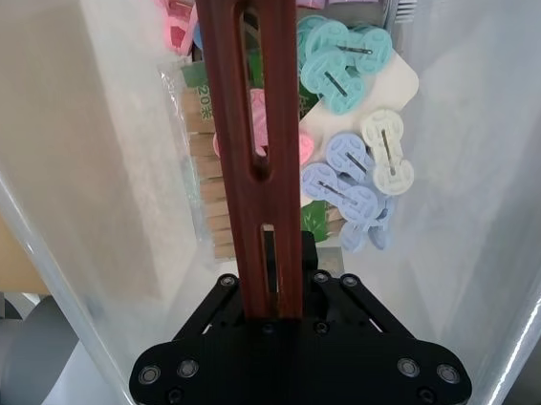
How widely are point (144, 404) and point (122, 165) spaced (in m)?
0.222

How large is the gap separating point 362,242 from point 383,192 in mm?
50

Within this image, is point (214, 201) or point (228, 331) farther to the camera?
point (214, 201)

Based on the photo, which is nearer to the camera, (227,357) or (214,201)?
(227,357)

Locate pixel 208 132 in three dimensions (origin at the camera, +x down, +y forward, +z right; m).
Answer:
(-0.045, 0.238, -0.039)

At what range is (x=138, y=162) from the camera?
11.51 inches

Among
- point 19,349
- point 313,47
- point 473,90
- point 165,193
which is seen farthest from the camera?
point 19,349

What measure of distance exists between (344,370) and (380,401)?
1.3 centimetres

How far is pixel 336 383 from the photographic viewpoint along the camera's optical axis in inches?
4.17

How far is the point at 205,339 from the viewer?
120 mm

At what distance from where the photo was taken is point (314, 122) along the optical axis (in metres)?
0.230

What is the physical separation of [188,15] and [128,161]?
128 mm

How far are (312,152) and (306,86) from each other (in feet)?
0.160

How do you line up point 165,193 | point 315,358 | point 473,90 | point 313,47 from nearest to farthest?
point 315,358
point 313,47
point 473,90
point 165,193

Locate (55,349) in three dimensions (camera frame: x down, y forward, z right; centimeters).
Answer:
(19.3, 48.1, -28.2)

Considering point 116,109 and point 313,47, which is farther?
point 116,109

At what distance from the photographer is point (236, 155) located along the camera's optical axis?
99 mm

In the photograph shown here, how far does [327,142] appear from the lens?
0.239m

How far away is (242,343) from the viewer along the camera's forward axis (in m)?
0.119

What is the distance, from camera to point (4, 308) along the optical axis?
0.583 meters

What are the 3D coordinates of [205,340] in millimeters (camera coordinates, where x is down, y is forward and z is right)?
(44, 120, -21)

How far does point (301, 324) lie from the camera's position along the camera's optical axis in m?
0.126

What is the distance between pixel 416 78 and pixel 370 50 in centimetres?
4.0
